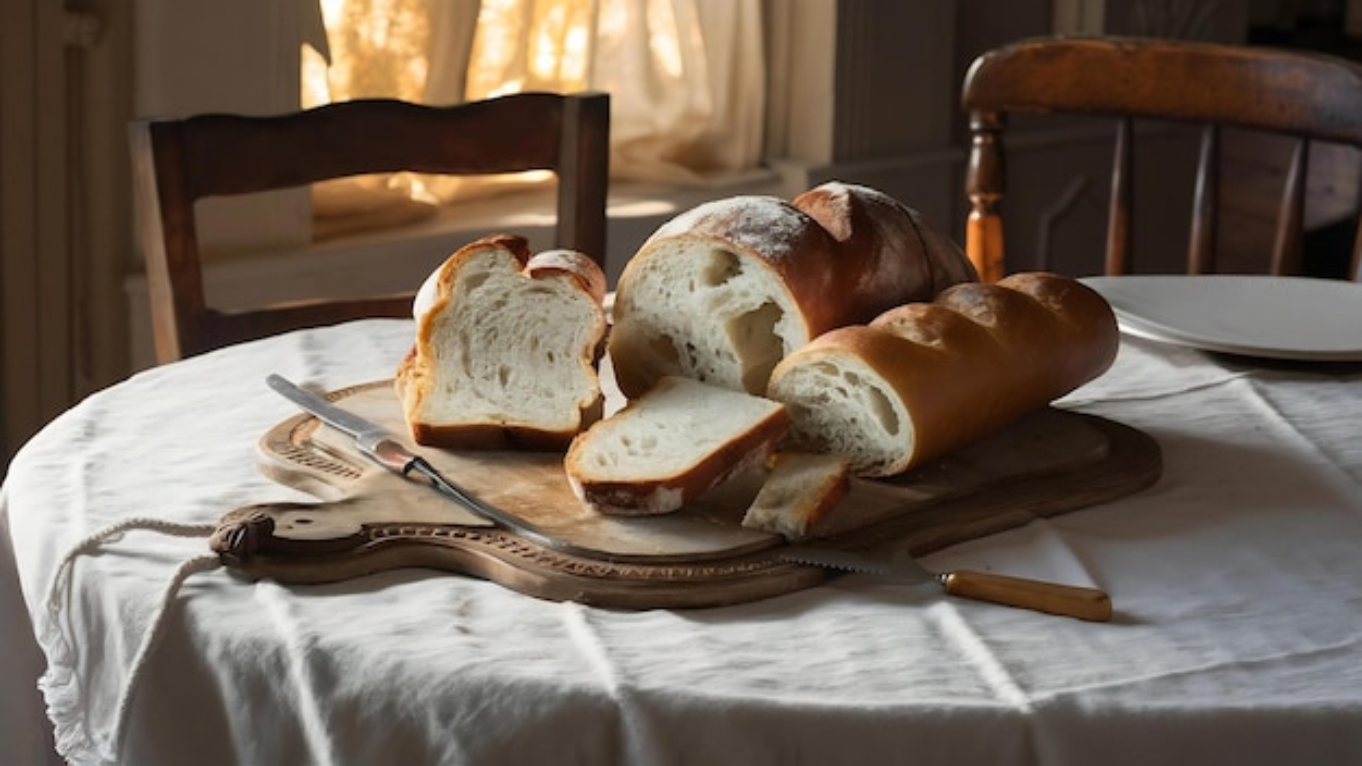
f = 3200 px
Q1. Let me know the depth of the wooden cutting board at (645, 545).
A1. 1.71 m

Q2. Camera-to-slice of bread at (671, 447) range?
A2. 1.79 m

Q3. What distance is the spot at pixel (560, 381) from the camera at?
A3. 1.90 m

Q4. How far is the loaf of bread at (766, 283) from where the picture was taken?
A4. 1.89 m

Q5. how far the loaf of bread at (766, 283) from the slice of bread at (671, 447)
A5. 0.15 m

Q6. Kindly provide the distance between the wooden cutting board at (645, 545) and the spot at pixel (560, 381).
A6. 0.21 m

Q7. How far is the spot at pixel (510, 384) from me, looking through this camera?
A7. 1.90 m

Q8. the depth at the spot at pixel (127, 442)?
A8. 1.93 m

